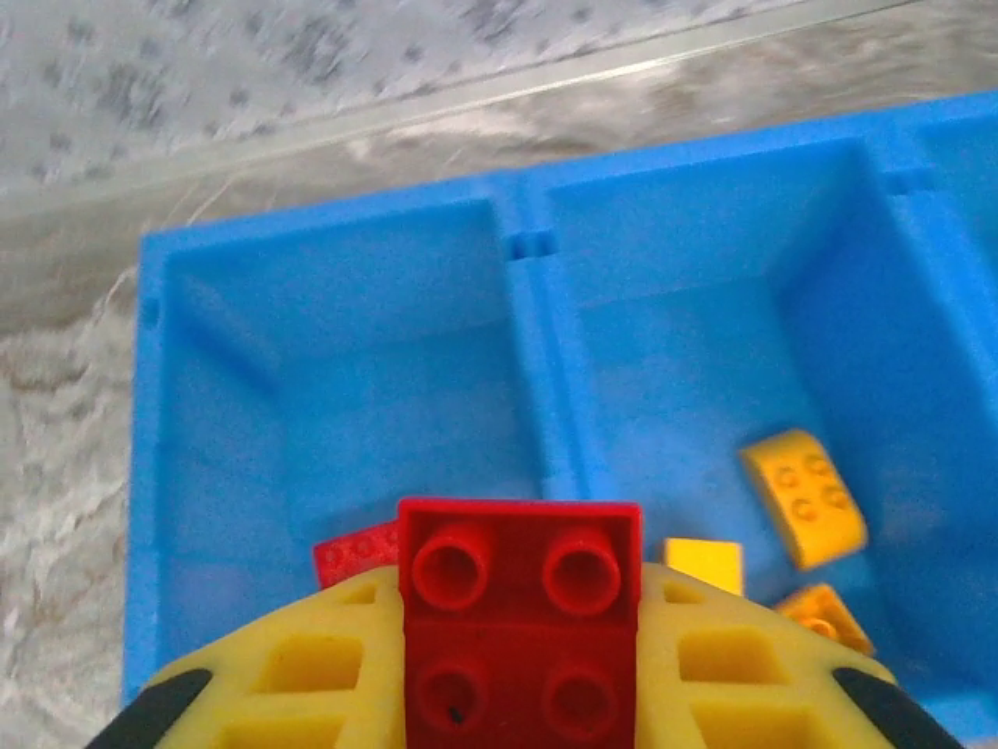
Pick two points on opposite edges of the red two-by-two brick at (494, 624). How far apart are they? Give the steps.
Physical size: about 2.9 cm
Edges: (404, 624), (637, 624)
Size in pixels = 637 - 404 = 233 px
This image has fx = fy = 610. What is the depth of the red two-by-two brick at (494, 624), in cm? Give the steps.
Distance = focal length * physical size / size in pixels = 610 * 2.9 / 233 = 7.6 cm
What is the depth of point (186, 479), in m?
0.226
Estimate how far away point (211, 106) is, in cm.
39.1
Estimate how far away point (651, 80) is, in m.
0.404
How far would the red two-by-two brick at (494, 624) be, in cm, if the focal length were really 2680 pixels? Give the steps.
Distance = focal length * physical size / size in pixels = 2680 * 2.9 / 233 = 33.4 cm
